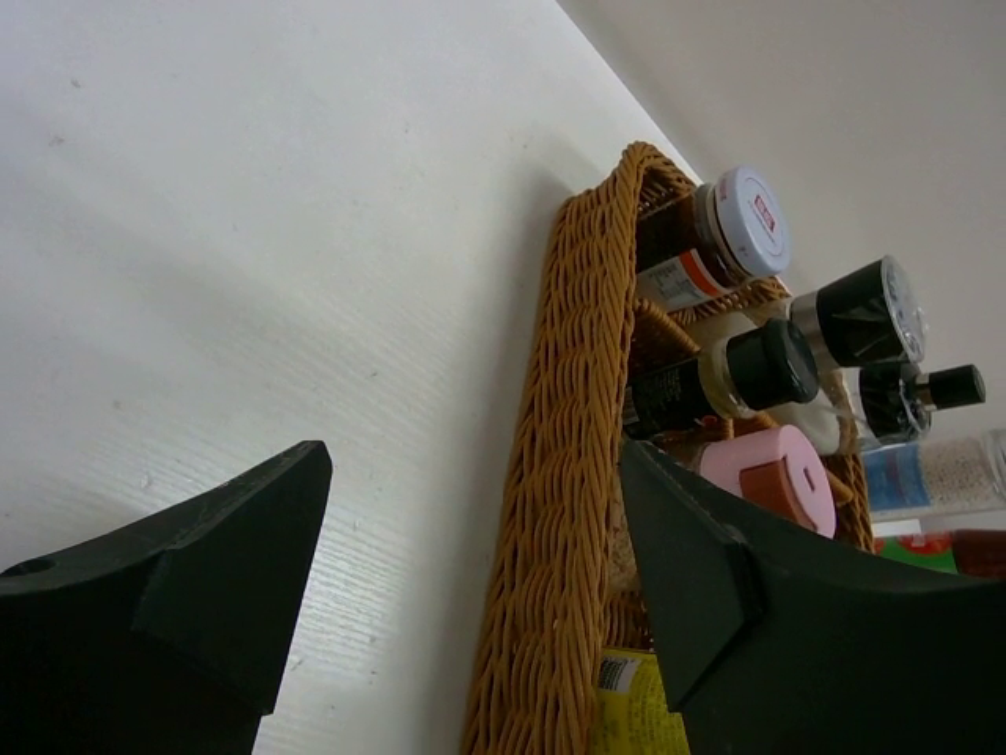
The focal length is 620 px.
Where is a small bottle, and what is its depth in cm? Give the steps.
Position in the image: (720, 236)
Opposite edges: (688, 197), (726, 294)
Span in the image = √((726 - 688)² + (294 - 197)²) = 104 px
Real span ≈ 5.7 cm
Depth = focal length · real span / span in the image = 620 · 5.7 / 104 = 34.0 cm
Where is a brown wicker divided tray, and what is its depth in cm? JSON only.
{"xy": [554, 614], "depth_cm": 22.3}
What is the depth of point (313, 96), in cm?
27.2
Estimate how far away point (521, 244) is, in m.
0.35
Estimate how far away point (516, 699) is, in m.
0.22
